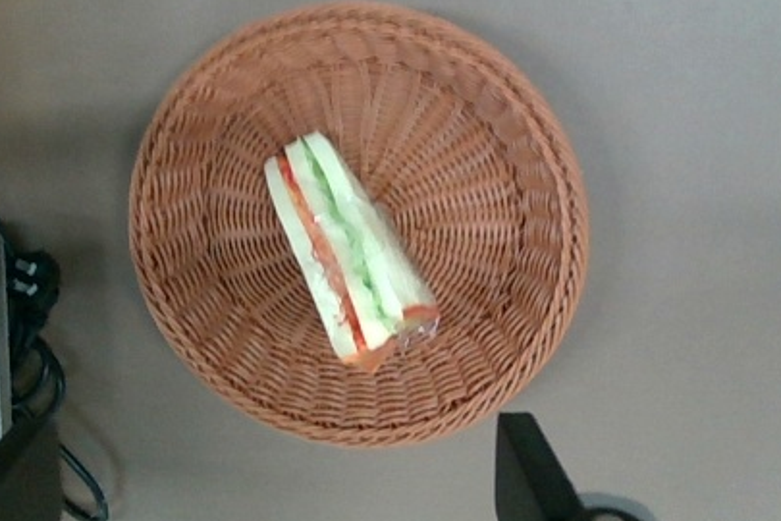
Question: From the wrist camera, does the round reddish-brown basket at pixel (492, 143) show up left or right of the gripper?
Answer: Right

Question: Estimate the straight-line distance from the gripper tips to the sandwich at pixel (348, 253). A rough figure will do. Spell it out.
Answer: Eleven inches

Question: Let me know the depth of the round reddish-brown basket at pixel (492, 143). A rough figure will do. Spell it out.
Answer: Nineteen inches

